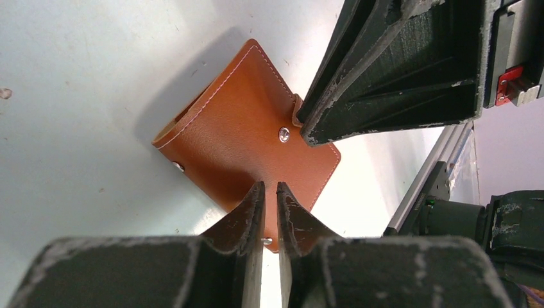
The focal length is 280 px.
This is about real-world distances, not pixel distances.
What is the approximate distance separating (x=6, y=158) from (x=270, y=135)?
4.40 inches

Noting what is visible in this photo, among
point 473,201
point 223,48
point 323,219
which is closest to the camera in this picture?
point 223,48

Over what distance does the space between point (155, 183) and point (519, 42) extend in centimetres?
15.7

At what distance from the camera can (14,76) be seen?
0.097 meters

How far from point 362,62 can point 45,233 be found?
139 millimetres

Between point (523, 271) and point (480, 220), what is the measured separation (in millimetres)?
60

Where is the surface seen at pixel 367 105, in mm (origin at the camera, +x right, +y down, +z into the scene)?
(45, -24, 132)

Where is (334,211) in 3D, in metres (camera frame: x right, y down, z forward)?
(0.052, 0.048, 0.235)

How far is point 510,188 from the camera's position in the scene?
581 millimetres

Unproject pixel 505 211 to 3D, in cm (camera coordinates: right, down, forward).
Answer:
(24.8, 6.0, 29.1)

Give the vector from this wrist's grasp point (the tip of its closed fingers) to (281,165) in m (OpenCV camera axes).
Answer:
(0.006, -0.011, 0.015)

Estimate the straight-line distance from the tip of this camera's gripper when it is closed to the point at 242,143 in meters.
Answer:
0.028

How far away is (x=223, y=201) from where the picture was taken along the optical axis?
145 millimetres

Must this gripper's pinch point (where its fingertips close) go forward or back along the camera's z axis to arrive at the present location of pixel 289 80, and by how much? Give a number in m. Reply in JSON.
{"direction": "forward", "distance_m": 0.042}

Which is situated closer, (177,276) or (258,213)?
(177,276)

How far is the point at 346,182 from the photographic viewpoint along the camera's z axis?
0.245 m

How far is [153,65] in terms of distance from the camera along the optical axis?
0.128 metres

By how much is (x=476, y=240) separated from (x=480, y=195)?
41.3 centimetres

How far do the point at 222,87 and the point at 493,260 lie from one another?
32.3 cm

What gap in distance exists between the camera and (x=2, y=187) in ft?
0.313

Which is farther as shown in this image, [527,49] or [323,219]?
[323,219]

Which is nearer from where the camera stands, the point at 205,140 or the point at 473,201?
the point at 205,140

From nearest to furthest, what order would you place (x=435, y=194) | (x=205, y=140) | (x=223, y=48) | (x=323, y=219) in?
1. (x=205, y=140)
2. (x=223, y=48)
3. (x=323, y=219)
4. (x=435, y=194)

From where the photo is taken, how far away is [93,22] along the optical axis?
0.112m

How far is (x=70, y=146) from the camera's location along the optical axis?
108 millimetres

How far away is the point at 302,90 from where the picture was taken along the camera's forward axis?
200 millimetres

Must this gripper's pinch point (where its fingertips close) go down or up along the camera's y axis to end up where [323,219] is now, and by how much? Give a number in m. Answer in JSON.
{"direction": "down", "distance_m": 0.034}
